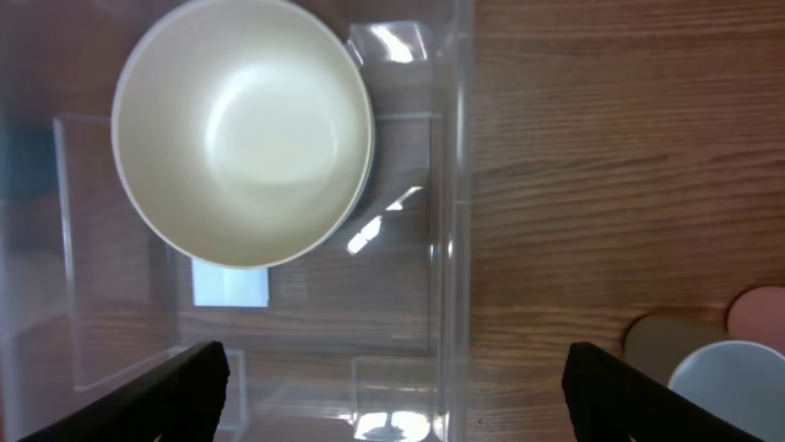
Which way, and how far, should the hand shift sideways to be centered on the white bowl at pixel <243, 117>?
11.0 cm left
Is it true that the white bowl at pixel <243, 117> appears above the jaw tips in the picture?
yes
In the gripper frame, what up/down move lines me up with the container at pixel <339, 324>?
15.7 cm down
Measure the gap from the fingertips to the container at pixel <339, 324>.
26.4 cm
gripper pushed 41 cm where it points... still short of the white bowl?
no
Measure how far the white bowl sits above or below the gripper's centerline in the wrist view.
1.8 cm up
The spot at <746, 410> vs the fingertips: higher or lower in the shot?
lower
